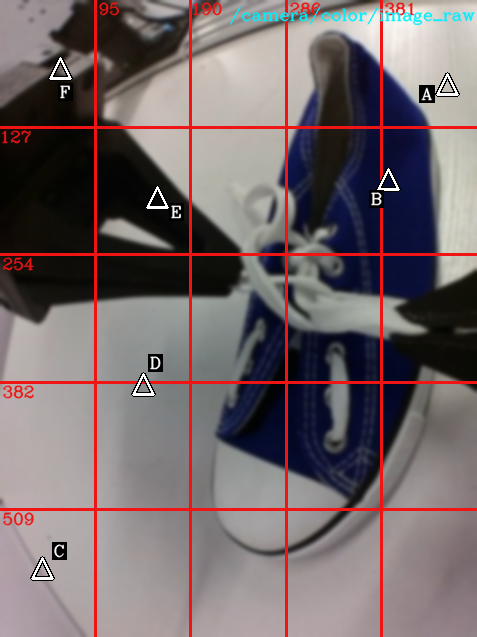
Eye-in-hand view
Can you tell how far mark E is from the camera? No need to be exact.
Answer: approx. 11 cm
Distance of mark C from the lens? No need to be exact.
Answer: approx. 33 cm
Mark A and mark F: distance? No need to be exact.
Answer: approx. 21 cm
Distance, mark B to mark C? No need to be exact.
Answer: approx. 55 cm
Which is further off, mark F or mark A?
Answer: mark A
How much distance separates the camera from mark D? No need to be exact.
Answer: approx. 25 cm
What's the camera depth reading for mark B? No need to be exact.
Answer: approx. 13 cm
